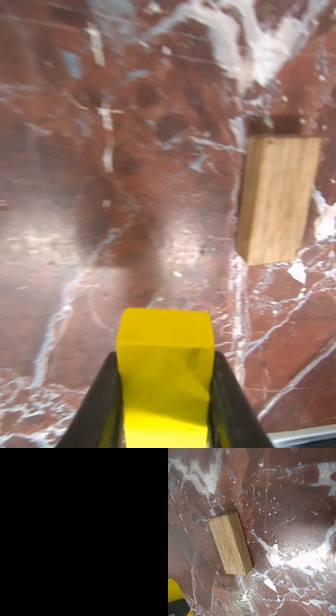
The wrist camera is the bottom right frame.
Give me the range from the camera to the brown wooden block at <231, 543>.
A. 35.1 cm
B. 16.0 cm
B
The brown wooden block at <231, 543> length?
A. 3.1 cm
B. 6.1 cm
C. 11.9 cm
B
